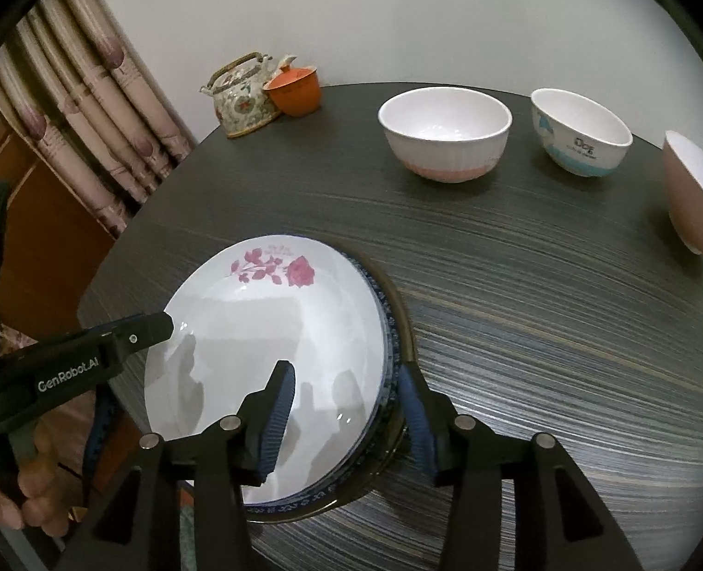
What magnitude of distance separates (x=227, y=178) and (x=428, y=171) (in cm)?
27.2

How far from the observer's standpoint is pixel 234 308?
19.1 cm

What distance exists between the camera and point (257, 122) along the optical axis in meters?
0.406

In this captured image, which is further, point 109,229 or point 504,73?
point 109,229

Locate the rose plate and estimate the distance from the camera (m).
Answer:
[273,332], 0.177 m

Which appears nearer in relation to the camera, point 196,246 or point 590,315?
point 590,315

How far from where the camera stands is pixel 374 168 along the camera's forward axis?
0.273 m

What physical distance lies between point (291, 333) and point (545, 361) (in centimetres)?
16.1

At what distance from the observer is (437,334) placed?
0.561 feet

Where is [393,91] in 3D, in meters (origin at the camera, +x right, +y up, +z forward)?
(0.068, 0.313, 0.379)

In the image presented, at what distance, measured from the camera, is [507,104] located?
0.992ft

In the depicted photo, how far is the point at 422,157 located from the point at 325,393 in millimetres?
179

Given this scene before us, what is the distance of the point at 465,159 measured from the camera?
18.7cm

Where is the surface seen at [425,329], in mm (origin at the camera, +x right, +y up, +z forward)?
(47, -28, 175)

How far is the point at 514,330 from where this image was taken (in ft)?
0.520

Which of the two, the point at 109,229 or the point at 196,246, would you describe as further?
the point at 109,229

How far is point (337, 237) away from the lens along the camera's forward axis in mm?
234

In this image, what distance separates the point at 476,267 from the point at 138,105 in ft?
3.316
